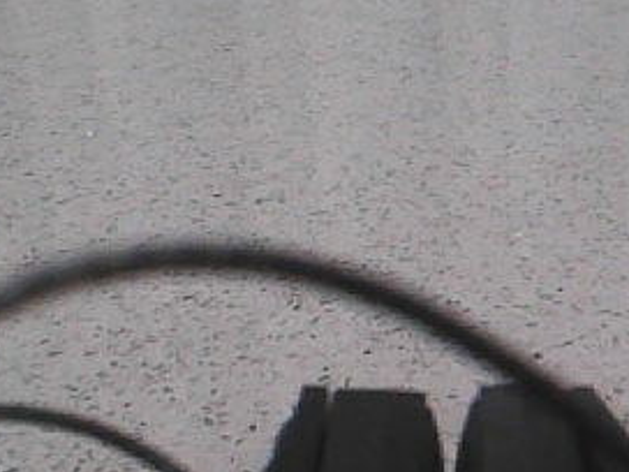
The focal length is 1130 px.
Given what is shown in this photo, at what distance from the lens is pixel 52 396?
26.8cm

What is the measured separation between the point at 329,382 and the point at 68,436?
0.057 metres

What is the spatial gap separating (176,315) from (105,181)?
0.091 m

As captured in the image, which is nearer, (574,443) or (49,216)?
(574,443)

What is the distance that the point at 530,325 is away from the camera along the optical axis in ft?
0.923

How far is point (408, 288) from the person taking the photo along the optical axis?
300mm

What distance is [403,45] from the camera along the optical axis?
19.15 inches

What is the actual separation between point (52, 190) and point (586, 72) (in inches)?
8.31

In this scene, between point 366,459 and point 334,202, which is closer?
point 366,459

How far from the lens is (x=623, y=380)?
0.258m

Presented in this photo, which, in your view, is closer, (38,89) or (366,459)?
(366,459)

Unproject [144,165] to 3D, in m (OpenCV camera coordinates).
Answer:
(-0.055, -0.023, 0.383)

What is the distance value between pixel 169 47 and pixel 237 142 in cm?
11.4

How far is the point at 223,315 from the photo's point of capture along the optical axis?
29.5 centimetres

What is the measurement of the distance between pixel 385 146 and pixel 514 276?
0.320 ft

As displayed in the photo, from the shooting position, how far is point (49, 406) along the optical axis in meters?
0.265

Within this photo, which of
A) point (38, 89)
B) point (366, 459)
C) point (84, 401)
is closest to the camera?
point (366, 459)

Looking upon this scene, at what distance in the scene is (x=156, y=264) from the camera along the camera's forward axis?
307 mm

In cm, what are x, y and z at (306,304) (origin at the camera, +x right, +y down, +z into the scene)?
(-0.2, 1.8, 29.8)

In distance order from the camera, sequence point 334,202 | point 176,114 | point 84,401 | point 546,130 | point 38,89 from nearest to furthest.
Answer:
point 84,401 < point 334,202 < point 546,130 < point 176,114 < point 38,89

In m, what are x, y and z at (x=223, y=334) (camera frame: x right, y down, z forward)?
(-0.022, 0.024, 0.287)

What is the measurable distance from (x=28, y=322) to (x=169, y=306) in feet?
0.113

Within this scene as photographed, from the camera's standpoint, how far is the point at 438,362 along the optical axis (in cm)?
27.0
